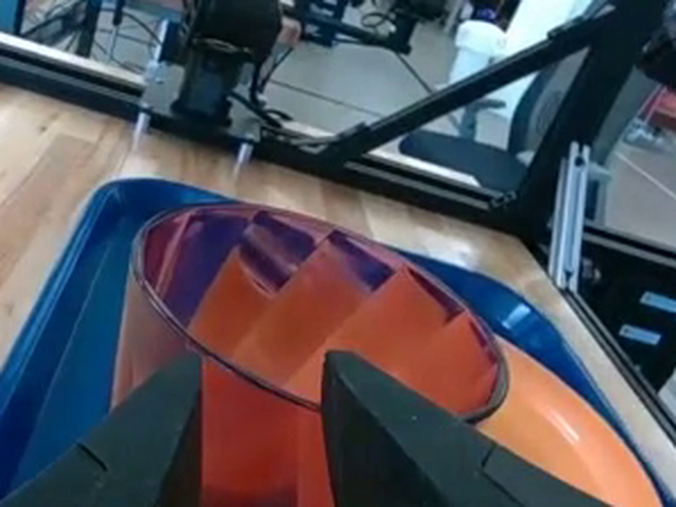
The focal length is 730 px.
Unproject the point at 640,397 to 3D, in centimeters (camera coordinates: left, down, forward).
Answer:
(-22.0, 10.7, 59.0)

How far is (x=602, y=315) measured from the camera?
2.897 feet

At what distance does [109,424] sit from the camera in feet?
0.25

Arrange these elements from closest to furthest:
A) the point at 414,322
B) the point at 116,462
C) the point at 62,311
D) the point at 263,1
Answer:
the point at 116,462
the point at 414,322
the point at 62,311
the point at 263,1

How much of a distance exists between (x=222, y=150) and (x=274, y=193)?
0.09m

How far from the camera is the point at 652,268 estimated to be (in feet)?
2.84

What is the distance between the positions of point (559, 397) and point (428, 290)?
28.4cm

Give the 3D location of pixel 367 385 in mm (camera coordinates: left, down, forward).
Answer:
(-3, 17, 94)

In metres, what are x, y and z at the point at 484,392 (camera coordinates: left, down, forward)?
(-0.032, 0.031, 0.173)

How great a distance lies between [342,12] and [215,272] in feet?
5.93

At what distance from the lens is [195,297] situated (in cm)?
19.6

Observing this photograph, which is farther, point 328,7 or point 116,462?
point 328,7

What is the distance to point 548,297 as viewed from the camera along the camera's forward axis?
0.71 meters

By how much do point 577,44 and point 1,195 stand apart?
21.88 inches

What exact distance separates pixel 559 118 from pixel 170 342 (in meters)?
0.71

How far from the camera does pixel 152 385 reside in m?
0.09

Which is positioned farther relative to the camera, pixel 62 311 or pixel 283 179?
pixel 283 179

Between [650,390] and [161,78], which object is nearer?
[650,390]

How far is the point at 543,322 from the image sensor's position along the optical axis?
0.58m

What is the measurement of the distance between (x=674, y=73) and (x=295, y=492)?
2.614 ft

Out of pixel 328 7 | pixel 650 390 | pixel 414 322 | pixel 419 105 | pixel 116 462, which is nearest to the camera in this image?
pixel 116 462

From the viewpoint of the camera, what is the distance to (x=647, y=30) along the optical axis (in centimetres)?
75.1

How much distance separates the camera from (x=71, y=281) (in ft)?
1.35
